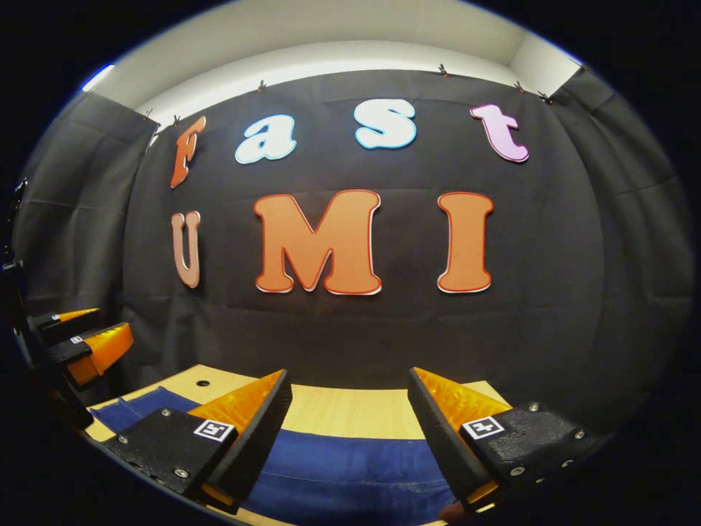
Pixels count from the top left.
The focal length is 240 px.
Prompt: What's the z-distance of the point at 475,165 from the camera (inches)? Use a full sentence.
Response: From where the picture was taken, the point at 475,165 is about 22.8 inches away.

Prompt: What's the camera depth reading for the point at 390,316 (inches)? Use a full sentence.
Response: The distance between the lens and the point at 390,316 is 23.9 inches.

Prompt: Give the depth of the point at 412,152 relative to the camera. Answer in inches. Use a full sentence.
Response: In this image, the depth of the point at 412,152 is roughly 23.7 inches.

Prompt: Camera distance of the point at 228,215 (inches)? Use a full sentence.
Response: The distance between the lens and the point at 228,215 is 26.3 inches.

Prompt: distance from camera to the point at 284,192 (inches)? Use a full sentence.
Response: From where the picture was taken, the point at 284,192 is about 25.5 inches away.

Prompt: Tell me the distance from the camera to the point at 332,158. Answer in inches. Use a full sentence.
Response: In camera coordinates, the point at 332,158 has a depth of 24.9 inches.

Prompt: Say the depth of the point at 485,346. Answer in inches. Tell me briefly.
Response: The camera depth at the point at 485,346 is 23.1 inches.

